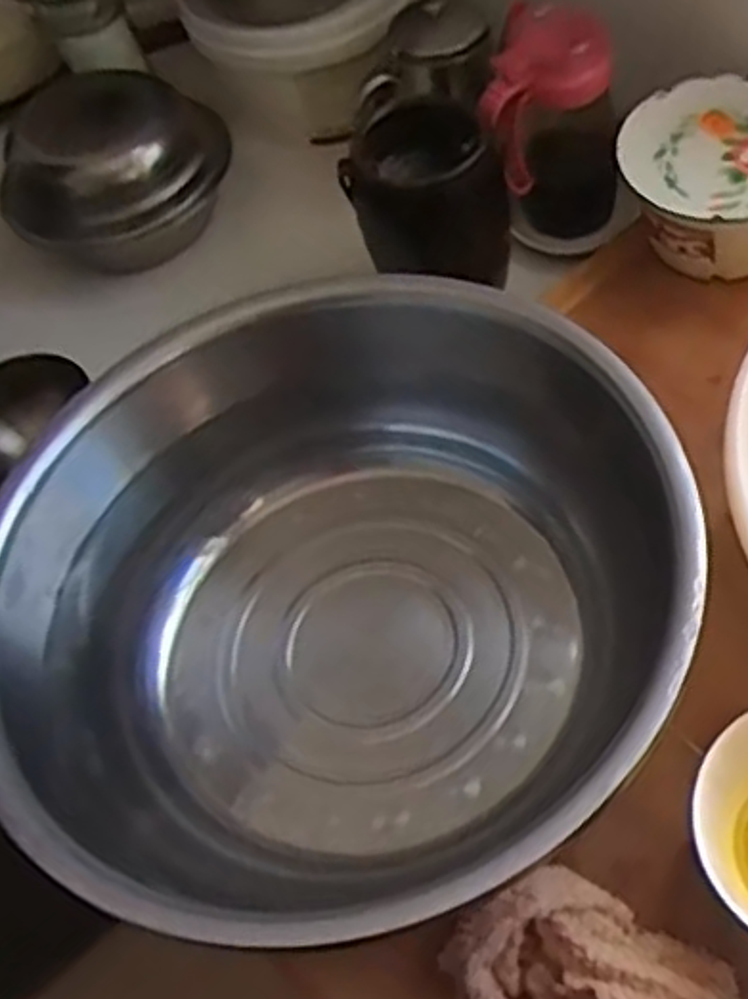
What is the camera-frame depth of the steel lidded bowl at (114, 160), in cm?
88.9
